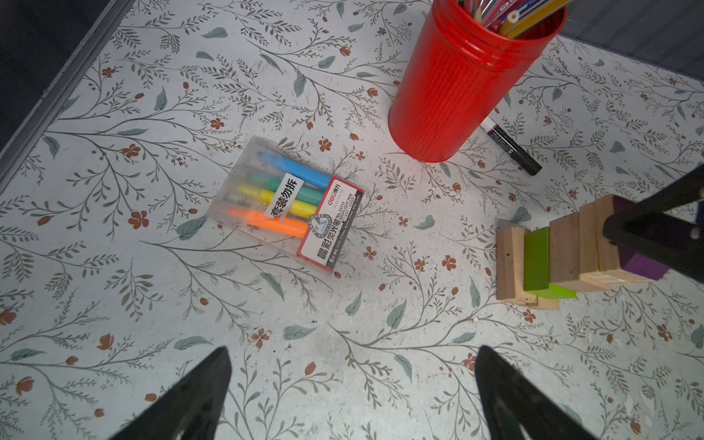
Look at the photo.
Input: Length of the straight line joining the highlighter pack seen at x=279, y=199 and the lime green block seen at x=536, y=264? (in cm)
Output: 26.8 cm
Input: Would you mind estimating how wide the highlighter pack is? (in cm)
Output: 9.0 cm
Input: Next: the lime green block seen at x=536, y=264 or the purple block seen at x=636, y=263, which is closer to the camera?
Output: The purple block
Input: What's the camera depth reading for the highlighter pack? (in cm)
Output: 25.6 cm
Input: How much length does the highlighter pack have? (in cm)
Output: 13.5 cm
